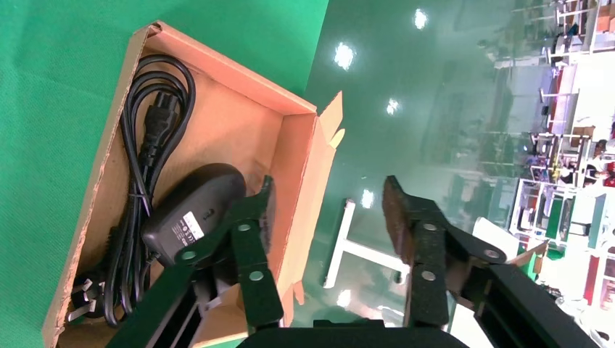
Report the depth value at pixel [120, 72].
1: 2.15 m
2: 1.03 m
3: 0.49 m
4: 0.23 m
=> 4
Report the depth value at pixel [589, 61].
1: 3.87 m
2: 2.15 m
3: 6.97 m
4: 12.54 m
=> 1
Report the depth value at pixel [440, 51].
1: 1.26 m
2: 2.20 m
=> 2
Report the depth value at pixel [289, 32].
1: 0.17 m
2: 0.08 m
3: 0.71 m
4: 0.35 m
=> 4
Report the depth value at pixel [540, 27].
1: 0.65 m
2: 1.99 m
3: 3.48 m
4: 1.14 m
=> 3
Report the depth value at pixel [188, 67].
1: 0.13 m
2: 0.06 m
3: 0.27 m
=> 3
